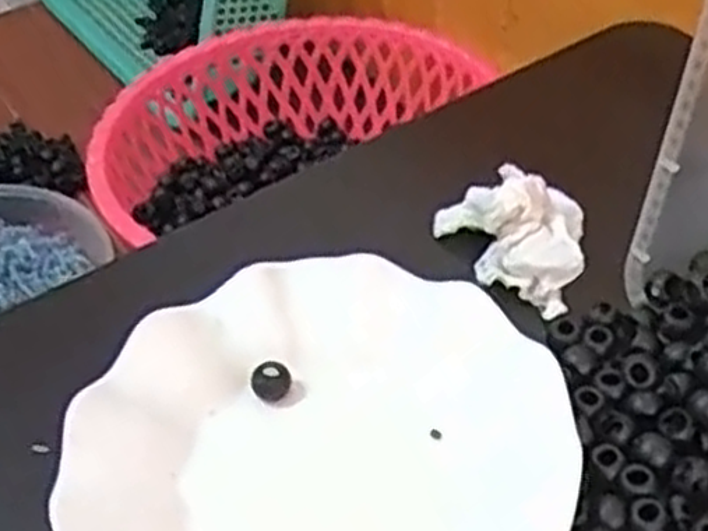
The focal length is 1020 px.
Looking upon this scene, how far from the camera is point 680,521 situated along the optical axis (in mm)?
346

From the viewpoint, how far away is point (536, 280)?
1.429ft

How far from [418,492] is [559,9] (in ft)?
1.345

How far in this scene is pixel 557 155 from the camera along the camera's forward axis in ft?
1.909

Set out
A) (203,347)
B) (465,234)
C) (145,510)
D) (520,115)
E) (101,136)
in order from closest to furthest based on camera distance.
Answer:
1. (145,510)
2. (203,347)
3. (465,234)
4. (520,115)
5. (101,136)

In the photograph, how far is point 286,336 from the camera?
425mm

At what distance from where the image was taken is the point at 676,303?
40.2 cm

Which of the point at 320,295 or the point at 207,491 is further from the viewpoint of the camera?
the point at 320,295

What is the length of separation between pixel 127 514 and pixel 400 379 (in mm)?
117

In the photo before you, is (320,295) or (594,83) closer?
(320,295)

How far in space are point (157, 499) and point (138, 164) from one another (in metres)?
0.461

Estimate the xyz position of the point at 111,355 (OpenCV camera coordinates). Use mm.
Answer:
(-96, 36, 409)

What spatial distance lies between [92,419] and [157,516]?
0.155 ft

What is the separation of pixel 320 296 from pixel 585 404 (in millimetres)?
121

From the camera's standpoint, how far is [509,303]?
1.458 ft

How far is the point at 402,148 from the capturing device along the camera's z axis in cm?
54.0

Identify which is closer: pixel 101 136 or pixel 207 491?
pixel 207 491

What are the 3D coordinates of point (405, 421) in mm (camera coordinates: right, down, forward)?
(20, 61, 397)

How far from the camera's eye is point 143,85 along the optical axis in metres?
0.812

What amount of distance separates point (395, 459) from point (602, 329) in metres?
0.101

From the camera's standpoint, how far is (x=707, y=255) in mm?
420

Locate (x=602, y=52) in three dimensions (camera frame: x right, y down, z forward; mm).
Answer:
(143, -122, 579)

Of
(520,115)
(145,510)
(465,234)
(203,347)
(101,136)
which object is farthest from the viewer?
(101,136)
